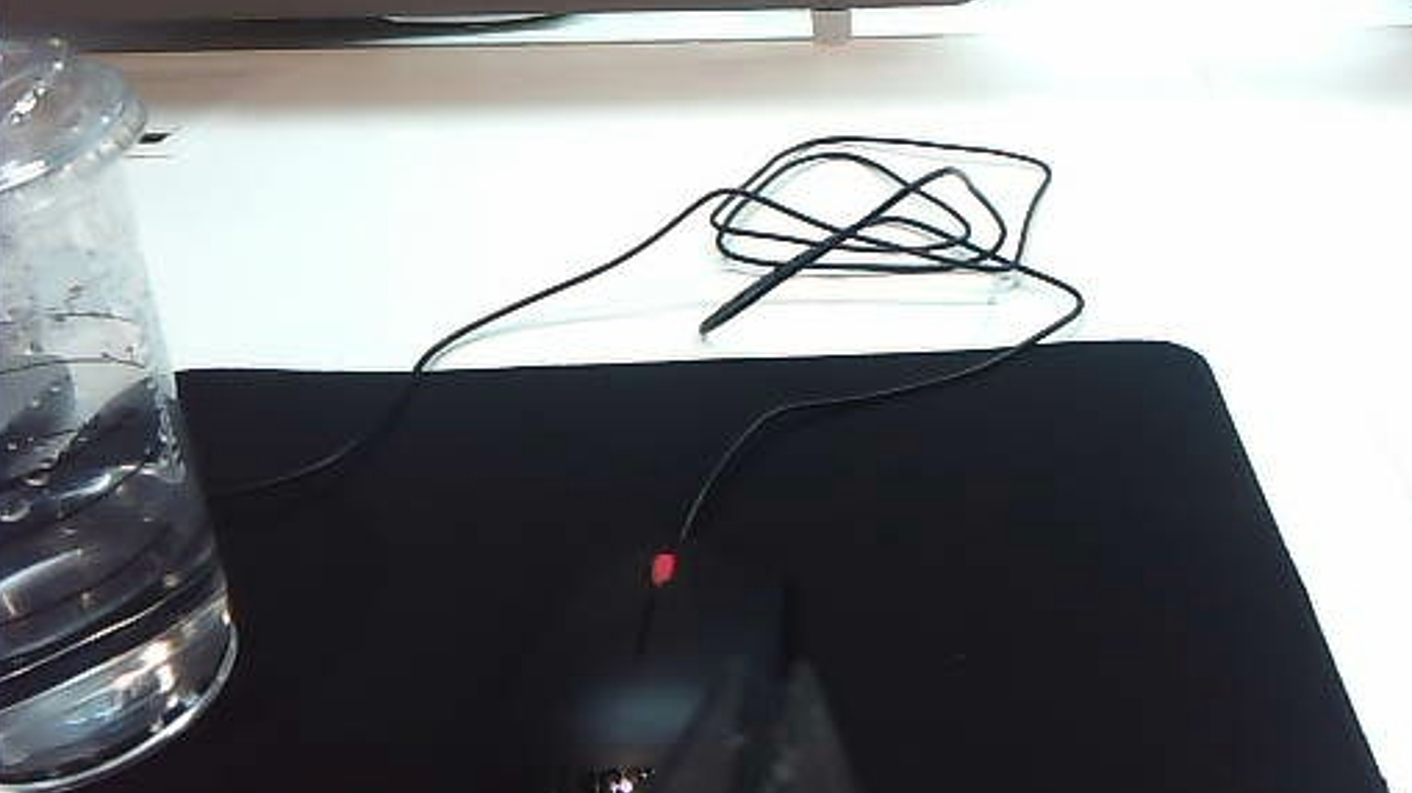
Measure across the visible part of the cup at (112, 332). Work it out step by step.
Real size ≈ 15.6 cm
Opposite edges: (112, 70), (112, 772)
Apparent size = 772 − 70 = 702 px
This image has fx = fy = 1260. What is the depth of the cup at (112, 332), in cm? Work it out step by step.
Distance = focal length × real size ÷ apparent size = 1260 × 15.6 ÷ 702 = 28.0 cm
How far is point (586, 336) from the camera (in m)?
0.450
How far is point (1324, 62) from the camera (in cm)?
67.3
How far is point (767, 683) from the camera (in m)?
0.272
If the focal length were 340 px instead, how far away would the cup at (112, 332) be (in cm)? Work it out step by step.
Distance = focal length × real size ÷ apparent size = 340 × 15.6 ÷ 702 = 7.6 cm
